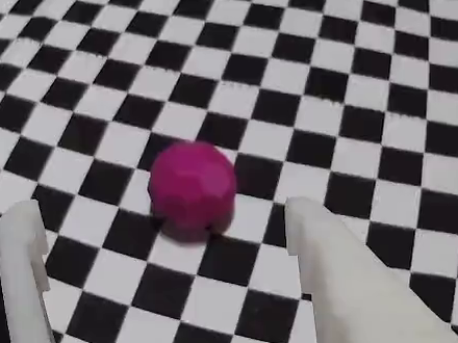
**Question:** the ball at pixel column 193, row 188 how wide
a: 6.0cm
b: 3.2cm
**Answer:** b

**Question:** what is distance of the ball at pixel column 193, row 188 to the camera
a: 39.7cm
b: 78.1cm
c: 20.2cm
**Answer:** c

